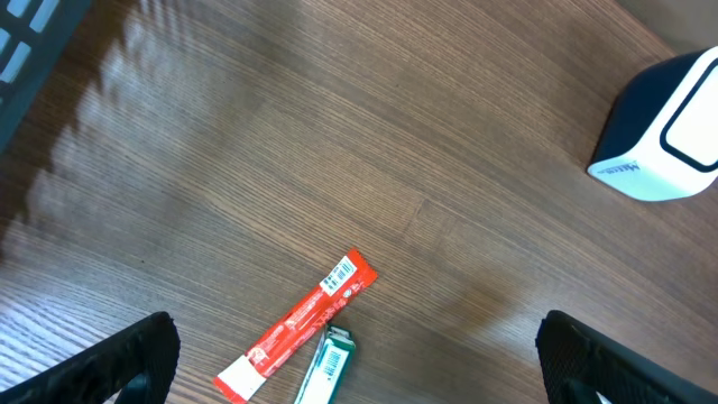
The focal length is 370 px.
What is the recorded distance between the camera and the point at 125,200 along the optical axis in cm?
28.2

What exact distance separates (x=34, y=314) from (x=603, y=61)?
0.561 metres

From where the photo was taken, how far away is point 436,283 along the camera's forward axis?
339 mm

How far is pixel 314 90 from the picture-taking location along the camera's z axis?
0.314 metres

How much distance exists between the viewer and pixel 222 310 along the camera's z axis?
0.298 m

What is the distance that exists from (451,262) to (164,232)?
0.818ft

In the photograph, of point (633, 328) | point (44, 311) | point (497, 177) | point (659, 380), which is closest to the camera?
point (659, 380)

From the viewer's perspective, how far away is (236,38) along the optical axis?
0.300 metres

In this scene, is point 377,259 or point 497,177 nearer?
point 377,259

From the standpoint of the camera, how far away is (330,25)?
317mm

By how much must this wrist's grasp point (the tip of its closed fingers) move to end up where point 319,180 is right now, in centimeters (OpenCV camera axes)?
(-3.4, -5.3, 21.9)

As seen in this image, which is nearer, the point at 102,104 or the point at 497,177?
the point at 102,104

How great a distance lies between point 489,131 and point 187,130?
0.886 ft

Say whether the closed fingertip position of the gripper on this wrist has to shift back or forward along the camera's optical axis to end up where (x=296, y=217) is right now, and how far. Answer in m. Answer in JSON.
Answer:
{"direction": "forward", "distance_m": 0.215}

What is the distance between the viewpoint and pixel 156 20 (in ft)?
0.939

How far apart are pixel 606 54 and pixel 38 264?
55.0 centimetres

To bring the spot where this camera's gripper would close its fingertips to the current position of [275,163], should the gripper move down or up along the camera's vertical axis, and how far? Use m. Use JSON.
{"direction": "up", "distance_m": 0.067}

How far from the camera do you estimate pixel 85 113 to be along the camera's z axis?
0.904 ft

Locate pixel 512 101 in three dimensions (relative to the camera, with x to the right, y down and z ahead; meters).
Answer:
(0.149, -0.099, 0.355)

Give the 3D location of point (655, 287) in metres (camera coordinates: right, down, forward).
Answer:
(0.324, 0.093, 0.395)

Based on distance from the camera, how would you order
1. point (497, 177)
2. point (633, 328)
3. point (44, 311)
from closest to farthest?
1. point (44, 311)
2. point (497, 177)
3. point (633, 328)

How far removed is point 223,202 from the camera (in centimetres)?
29.8

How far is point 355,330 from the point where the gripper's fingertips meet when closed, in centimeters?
24.0

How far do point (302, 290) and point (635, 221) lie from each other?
35.9cm

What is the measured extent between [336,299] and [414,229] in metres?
0.094

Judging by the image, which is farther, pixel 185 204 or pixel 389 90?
pixel 389 90

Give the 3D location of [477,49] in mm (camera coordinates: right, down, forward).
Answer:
(113, -147, 347)
